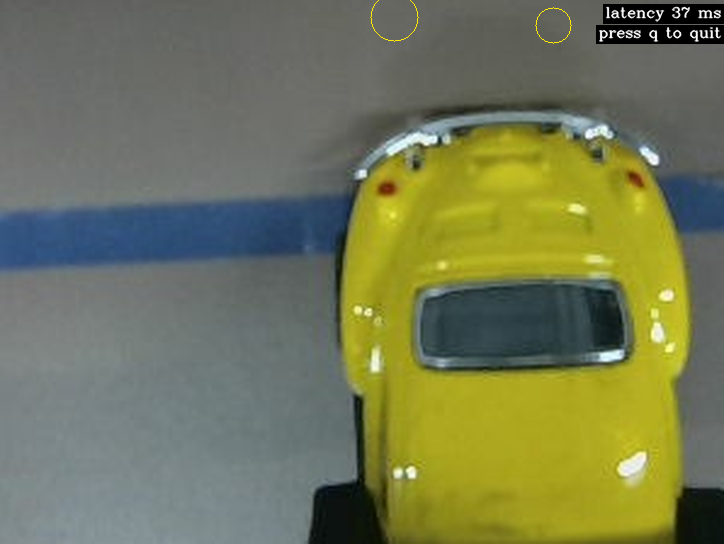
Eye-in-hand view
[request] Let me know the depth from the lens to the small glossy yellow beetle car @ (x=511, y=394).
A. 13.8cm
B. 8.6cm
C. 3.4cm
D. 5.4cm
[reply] A. 13.8cm
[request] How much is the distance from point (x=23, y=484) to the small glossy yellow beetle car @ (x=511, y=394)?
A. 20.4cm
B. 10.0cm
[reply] B. 10.0cm
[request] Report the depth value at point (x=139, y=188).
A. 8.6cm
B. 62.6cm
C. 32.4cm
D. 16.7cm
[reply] D. 16.7cm
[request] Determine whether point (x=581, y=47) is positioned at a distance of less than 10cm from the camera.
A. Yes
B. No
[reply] B. No
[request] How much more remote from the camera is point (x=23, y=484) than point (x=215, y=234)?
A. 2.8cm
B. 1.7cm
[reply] A. 2.8cm
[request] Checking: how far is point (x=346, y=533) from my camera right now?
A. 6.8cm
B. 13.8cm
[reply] B. 13.8cm
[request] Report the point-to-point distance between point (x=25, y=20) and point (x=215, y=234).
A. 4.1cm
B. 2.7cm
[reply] A. 4.1cm
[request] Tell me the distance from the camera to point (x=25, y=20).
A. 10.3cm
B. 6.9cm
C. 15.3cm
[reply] C. 15.3cm
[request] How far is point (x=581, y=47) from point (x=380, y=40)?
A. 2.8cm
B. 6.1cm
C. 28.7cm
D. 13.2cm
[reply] A. 2.8cm
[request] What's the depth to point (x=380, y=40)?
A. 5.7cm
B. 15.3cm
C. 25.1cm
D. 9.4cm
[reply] B. 15.3cm
